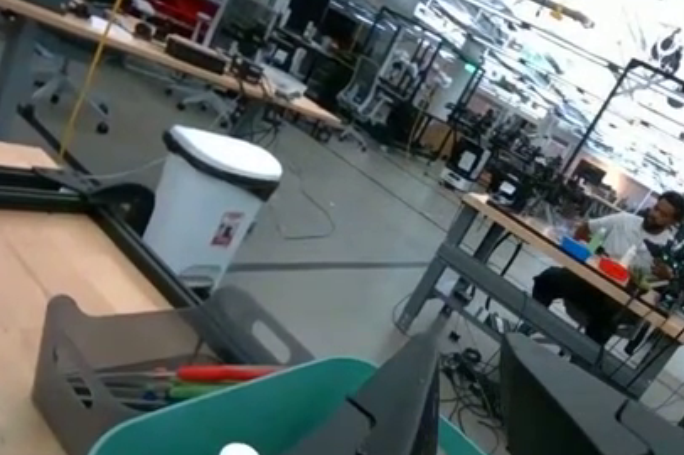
Question: Relative to the TCP, is the white cap at 236,452 off to the right?
Answer: No.

Question: gap between jaw tips and the teal bin at 273,408? Measure in meters. Number only.
Answer: 0.332

Question: How much distance separates the camera from the white cap at 236,452? Measure in meters. Number only.
Answer: 0.334

Question: In the robot's wrist image, does the tool tip move up or down to aim at the white cap at 236,452?
Answer: down

